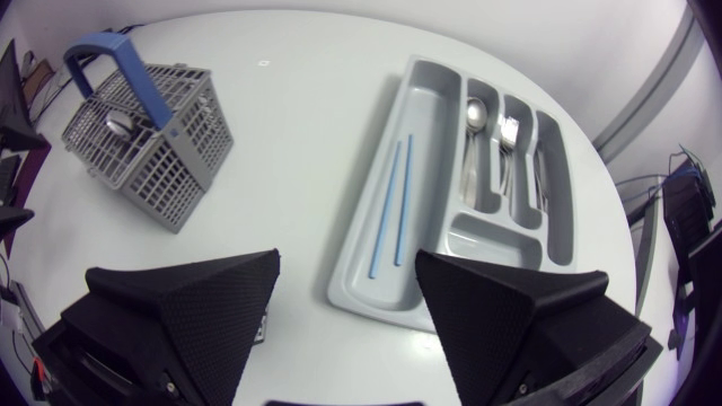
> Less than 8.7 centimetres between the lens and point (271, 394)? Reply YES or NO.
NO.
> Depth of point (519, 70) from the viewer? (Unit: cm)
Its depth is about 53.8 centimetres.
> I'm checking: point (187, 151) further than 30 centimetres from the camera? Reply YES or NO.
NO.
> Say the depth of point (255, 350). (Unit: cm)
I'd estimate 20.1 centimetres.
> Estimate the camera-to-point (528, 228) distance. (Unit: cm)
About 25.4 centimetres.
